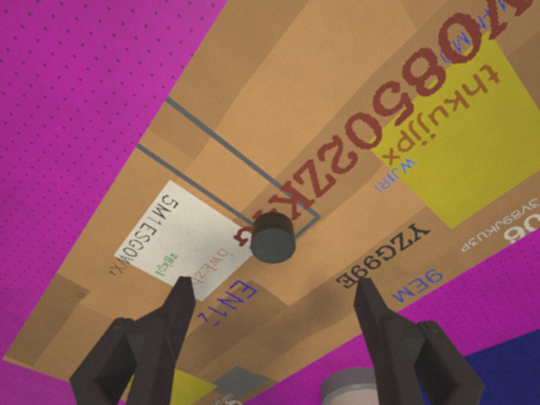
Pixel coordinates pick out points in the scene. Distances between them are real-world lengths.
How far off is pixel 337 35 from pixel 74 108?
6.28 inches

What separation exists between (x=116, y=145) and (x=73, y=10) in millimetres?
72

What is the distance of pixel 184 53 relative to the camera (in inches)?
5.89

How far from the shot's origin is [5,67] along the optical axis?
15.3cm

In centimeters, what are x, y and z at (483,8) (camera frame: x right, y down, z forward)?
(11.0, -10.0, 13.9)

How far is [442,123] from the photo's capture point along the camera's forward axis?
0.17 m

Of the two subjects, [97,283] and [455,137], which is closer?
[455,137]

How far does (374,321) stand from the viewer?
0.363ft

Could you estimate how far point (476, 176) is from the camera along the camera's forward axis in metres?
0.19

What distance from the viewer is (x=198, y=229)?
0.21 metres

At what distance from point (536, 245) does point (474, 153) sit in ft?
0.37

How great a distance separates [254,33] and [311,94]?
1.77 inches

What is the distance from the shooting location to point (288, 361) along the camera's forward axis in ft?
1.00

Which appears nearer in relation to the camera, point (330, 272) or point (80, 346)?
point (330, 272)

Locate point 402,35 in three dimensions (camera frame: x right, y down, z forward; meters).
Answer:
(0.071, -0.089, 0.145)

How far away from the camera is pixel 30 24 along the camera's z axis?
0.469 feet

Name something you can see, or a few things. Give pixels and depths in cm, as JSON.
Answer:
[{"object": "cylinder", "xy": [272, 238], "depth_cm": 18.8}]

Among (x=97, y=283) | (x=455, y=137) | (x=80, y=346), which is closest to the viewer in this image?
(x=455, y=137)
